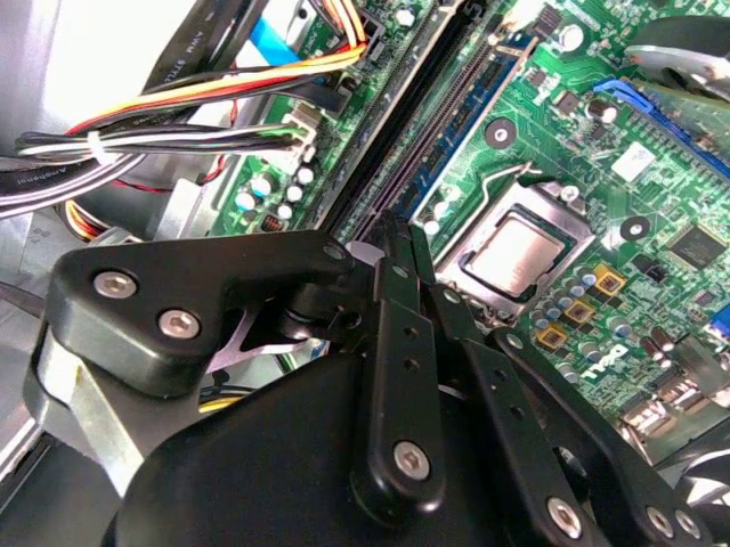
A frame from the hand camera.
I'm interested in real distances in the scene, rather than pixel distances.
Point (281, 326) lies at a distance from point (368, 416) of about 47 mm.
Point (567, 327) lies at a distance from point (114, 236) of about 208 mm.
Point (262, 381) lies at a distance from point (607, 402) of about 192 mm.
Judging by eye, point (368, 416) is 71 mm from the camera.
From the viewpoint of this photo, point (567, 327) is 220 mm away.
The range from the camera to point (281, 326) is 112 mm.
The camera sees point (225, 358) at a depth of 98 mm.
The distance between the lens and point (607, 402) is 246 mm.
